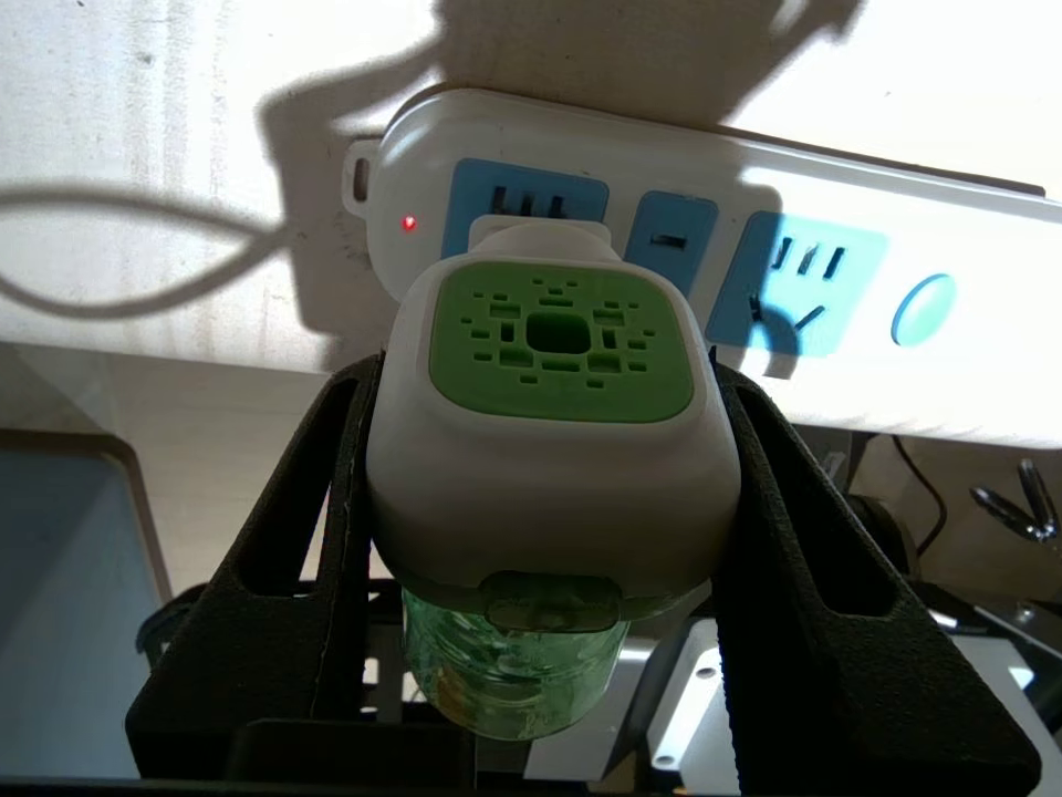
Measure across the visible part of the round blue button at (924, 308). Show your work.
Real span ≈ 1.9 cm
Opposite edges: (900, 345), (947, 275)
Span in the image = √((947 − 900)² + (345 − 275)²) = 84 px
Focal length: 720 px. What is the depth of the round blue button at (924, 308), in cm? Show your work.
Depth = focal length × real span ÷ span in the image = 720 × 1.9 ÷ 84 = 16.3 cm
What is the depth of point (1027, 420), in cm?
23.5
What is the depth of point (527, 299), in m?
0.098
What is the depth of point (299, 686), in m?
0.067
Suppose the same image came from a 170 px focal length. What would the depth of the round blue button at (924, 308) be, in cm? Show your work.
Depth = focal length × real span ÷ span in the image = 170 × 1.9 ÷ 84 = 3.8 cm
